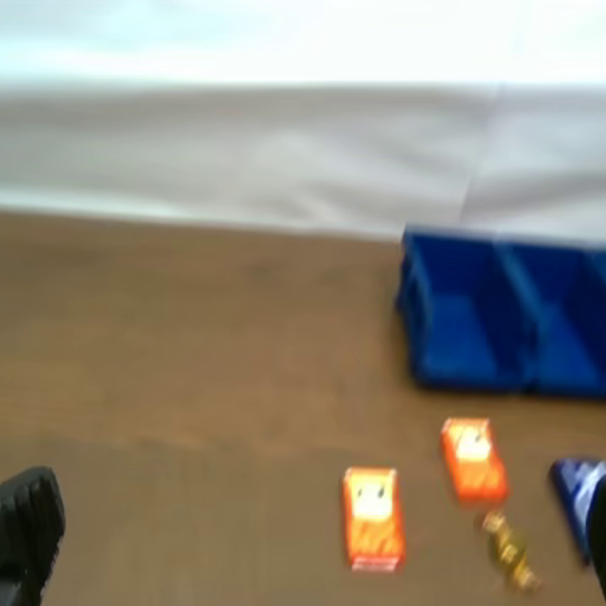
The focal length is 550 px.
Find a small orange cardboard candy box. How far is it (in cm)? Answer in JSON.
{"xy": [376, 546], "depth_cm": 35.8}
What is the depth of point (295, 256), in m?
0.66
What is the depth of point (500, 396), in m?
0.49
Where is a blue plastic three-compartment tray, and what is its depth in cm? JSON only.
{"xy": [588, 342], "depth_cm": 54.4}
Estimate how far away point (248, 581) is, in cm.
34.1
